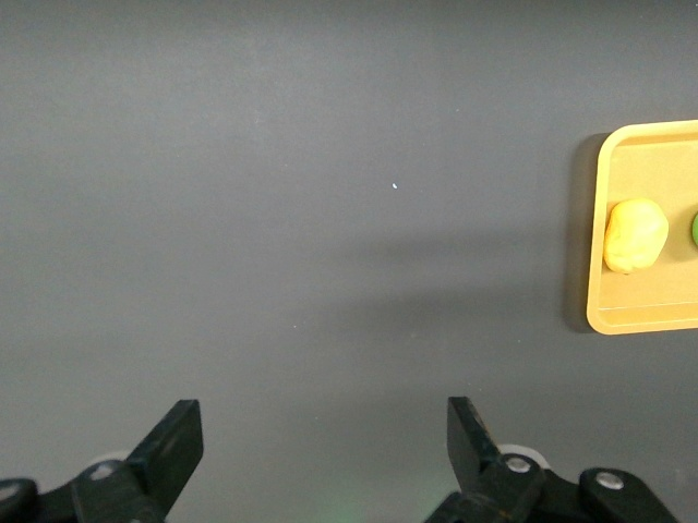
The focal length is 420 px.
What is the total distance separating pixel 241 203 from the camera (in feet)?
1.702

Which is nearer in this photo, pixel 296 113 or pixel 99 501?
pixel 99 501

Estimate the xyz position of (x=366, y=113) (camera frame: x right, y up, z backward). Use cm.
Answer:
(1.7, 17.9, -49.6)

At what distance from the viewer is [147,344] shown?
0.563 metres

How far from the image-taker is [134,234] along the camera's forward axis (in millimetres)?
526

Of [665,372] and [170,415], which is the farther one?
[665,372]

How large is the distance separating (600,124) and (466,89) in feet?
0.558

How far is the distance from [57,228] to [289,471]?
17.91 inches

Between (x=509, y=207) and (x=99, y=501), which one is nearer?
(x=99, y=501)

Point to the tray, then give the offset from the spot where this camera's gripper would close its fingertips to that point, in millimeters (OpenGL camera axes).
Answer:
(644,318), offset (395, -7, -389)

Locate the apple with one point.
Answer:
(695, 228)

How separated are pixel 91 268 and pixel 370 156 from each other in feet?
1.248

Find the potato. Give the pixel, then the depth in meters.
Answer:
(635, 233), 0.496 meters

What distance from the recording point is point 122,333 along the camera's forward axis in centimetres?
55.8

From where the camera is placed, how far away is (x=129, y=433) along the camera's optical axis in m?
0.597

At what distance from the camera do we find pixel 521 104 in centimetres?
49.7

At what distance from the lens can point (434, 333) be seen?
0.569 meters

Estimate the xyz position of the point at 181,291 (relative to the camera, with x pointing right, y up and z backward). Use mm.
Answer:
(-221, -33, -545)

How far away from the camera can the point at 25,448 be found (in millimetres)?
599

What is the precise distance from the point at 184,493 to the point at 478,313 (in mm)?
505
